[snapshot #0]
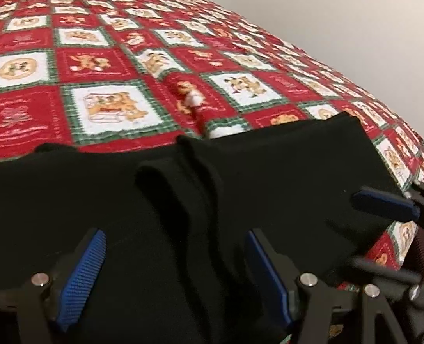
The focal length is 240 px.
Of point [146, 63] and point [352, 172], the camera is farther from point [146, 63].
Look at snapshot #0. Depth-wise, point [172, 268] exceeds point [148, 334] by 0.024 meters.
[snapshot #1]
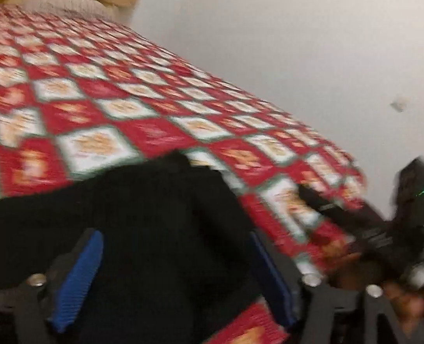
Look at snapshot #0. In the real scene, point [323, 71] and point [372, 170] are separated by 0.458 meters, point to point.
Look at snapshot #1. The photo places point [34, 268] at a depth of 0.120 meters.
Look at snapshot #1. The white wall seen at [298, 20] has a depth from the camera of 1.068 meters.
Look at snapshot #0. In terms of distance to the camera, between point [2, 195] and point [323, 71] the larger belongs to point [323, 71].
